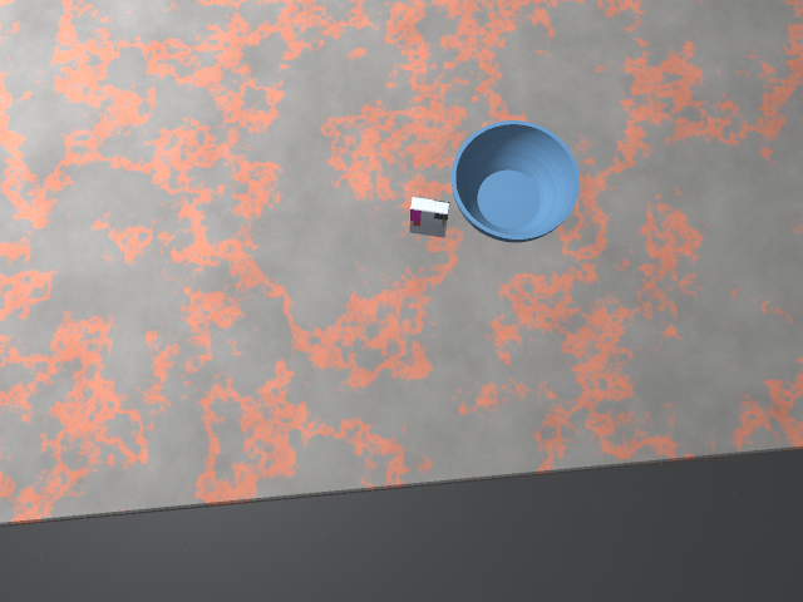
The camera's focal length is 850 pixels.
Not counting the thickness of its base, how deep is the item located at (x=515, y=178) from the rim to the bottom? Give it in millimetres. 46 mm
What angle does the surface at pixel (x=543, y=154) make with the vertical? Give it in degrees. 27°
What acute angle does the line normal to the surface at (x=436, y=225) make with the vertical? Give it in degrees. 90°
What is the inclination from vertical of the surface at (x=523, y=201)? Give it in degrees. 90°
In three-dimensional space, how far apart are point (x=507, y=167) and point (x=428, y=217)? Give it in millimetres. 104 mm
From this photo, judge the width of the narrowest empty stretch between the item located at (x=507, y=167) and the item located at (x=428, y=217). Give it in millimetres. 7 mm
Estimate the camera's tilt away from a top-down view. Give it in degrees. 15°
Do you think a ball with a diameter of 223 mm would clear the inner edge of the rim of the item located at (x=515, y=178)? no
